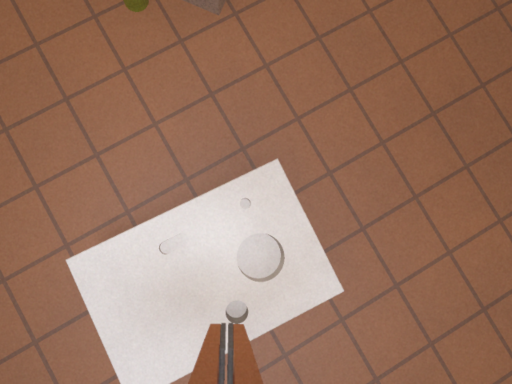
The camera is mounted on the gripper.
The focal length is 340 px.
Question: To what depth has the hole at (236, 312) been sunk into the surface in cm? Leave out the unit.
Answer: 1.2

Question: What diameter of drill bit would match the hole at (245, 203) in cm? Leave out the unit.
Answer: 0.6

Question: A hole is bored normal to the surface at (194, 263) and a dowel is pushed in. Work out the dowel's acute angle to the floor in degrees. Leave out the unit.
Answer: 90

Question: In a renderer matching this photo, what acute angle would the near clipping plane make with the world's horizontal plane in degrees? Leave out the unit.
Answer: 8

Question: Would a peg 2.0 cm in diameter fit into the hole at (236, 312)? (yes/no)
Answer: No

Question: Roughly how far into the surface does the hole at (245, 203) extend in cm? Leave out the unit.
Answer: 0.4

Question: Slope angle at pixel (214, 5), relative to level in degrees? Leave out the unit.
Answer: 90

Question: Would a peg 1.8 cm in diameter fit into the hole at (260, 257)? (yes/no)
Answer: Yes

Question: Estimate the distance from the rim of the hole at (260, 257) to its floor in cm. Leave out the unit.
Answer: 1.2

